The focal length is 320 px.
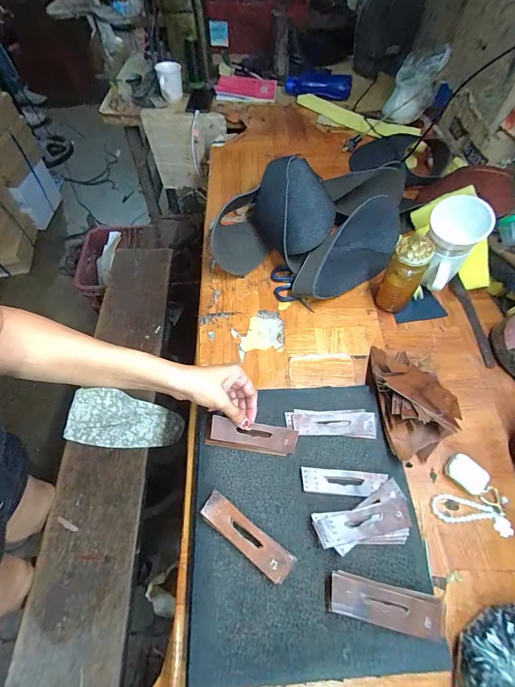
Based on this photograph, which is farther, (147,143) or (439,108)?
(147,143)

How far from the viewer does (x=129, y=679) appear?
0.889m

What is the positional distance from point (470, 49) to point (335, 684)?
1325 millimetres

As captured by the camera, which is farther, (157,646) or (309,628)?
(157,646)

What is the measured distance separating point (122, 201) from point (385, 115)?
158.8 centimetres

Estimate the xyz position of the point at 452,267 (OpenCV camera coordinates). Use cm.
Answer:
(36.2, -14.0, 59.8)

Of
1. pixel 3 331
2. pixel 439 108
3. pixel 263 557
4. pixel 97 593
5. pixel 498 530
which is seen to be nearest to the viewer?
pixel 3 331

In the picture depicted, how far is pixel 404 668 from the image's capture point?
0.355m

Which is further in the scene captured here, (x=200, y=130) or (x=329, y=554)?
(x=200, y=130)

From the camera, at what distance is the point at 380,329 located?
1.993ft

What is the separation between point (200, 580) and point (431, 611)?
26.8 centimetres

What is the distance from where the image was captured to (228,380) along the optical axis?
0.440 m

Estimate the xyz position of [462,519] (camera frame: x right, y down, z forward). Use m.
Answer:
(0.285, 0.246, 0.449)

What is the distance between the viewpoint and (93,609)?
2.013 feet

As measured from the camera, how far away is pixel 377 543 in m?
0.407

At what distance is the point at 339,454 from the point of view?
46.8cm

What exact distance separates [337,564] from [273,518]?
0.303 feet

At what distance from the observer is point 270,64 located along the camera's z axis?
1.220 m

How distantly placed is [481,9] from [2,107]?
2.039 metres

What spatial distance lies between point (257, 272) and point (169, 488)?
0.862 meters

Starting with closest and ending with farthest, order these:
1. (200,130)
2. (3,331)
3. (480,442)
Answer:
(3,331), (480,442), (200,130)

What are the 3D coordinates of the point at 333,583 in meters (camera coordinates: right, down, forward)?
(0.089, 0.280, 0.376)

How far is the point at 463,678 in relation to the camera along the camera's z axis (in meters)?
0.353
